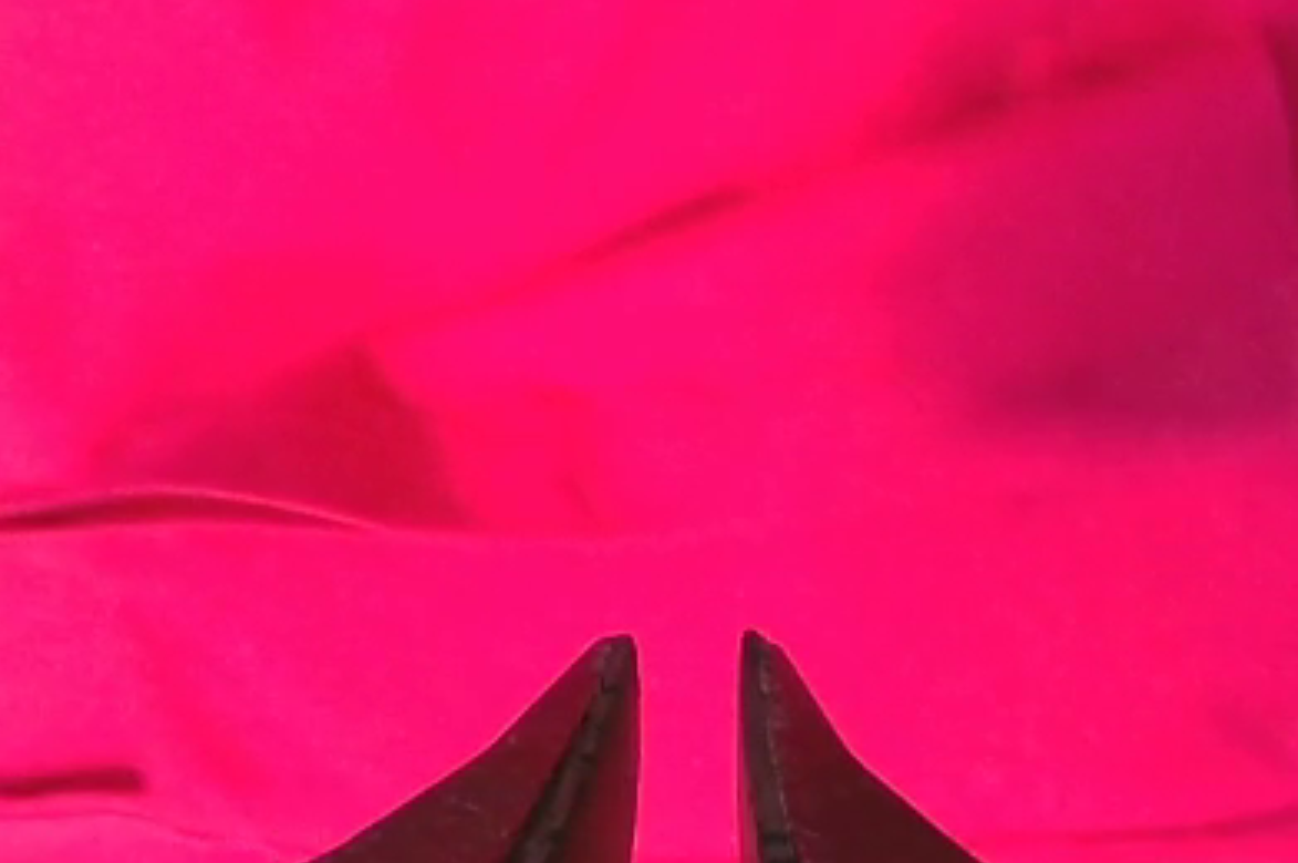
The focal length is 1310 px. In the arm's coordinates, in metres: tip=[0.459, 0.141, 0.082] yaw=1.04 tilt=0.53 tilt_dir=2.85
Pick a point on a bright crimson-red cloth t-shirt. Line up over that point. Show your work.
Bright crimson-red cloth t-shirt: pixel (848, 187)
Where the gripper would land: (754, 490)
Gap right in the image ≈ 0.013 m
Gap up in the image ≈ 0.047 m
Image right, in the arm's axes = (cos(yaw), sin(yaw)) = (cos(1.04), sin(1.04)) = (0.506, 0.862)
Image up, in the arm's axes = (-sin(yaw), cos(yaw)) = (-0.862, 0.506)
Move = gap right * image right + gap up * image up = 0.013 * (0.506, 0.862) + 0.047 * (-0.862, 0.506) = (-0.034, 0.035) m
Goal = tip + move = (0.459, 0.141) + (-0.034, 0.035) = (0.425, 0.176) m
Length of the move = sqrt((-0.034)^2 + 0.035^2) = 0.049 m
Lined up before moving (within 0.02 m)? 0.049 >= 0.02, so no
